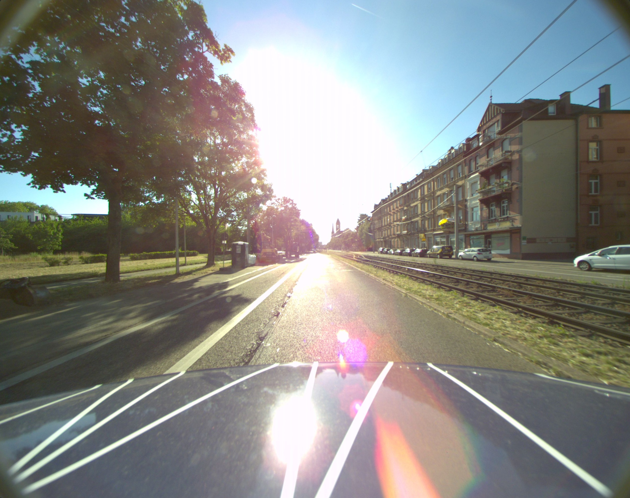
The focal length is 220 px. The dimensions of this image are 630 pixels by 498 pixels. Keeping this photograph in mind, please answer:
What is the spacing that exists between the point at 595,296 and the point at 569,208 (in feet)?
82.6

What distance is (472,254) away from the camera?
25.4m

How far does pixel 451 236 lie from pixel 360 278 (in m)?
32.1

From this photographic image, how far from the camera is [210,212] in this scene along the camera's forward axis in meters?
18.5

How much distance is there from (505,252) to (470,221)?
24.6 feet

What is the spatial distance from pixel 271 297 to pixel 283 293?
82 centimetres

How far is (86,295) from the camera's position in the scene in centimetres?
804

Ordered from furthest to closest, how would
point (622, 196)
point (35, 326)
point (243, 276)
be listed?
point (622, 196) → point (243, 276) → point (35, 326)

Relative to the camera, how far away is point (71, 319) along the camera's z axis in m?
5.69

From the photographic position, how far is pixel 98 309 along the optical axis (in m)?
6.59

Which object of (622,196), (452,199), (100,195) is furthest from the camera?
(452,199)

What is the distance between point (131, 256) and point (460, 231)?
43233 millimetres

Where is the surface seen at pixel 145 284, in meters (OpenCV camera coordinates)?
(-8.24, 1.57, 10.66)

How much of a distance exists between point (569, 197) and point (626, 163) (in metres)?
6.59

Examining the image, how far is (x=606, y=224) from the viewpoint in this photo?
2339 centimetres

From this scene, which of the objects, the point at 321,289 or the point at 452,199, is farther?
the point at 452,199

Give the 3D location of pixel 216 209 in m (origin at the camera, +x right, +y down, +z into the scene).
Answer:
(-7.90, -3.30, 17.56)

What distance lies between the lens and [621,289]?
8.57 meters

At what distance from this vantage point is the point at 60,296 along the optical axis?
7.97m

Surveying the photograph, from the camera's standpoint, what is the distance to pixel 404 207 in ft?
185

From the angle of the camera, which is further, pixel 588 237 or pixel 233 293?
pixel 588 237

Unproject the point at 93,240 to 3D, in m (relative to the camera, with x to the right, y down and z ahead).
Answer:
(-66.44, -3.34, 65.88)
